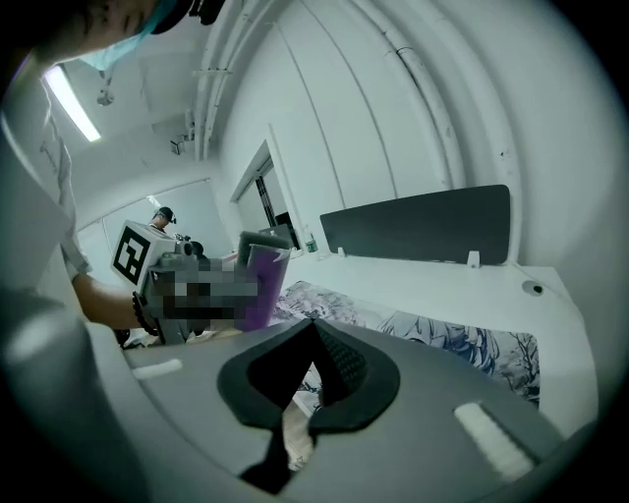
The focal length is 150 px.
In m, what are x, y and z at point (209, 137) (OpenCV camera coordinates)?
(-1.712, -1.784, 1.793)

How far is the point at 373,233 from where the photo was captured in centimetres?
61.3

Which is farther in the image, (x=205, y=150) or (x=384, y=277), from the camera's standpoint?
(x=205, y=150)

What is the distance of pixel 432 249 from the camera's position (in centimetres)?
44.6

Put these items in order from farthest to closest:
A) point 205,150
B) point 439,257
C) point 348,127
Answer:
1. point 205,150
2. point 348,127
3. point 439,257

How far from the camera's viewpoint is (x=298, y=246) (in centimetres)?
129.4

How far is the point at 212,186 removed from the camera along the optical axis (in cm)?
252.6

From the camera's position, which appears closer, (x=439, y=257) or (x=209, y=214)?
(x=439, y=257)

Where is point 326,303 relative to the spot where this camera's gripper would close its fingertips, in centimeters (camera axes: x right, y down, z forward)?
(4.7, 13.7, 36.9)

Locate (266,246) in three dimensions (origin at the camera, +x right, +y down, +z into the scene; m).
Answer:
(-0.058, 0.000, 0.174)

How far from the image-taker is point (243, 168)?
1656 mm

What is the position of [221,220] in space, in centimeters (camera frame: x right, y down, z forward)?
(-187.2, -51.7, 268.1)

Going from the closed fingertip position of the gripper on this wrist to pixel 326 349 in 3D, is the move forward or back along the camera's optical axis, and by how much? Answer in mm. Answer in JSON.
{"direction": "back", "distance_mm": 22}

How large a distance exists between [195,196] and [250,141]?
1.95 metres

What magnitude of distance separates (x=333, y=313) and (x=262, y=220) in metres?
1.98

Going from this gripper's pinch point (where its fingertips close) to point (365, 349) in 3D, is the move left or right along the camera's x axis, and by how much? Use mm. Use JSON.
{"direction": "right", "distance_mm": 32}

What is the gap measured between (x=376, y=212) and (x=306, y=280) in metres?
0.43

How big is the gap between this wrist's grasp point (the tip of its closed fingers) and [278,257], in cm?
9.3

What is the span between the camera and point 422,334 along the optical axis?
0.25 metres

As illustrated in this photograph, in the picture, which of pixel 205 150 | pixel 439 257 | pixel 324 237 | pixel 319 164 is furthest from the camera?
pixel 205 150

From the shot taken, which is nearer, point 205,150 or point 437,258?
point 437,258

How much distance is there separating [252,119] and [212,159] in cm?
205.7

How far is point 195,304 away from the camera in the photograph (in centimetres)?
14.3

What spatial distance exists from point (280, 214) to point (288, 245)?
5.387 ft

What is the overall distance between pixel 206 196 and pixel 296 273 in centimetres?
288.0

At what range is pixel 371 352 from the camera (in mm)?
61

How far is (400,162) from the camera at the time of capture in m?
0.52
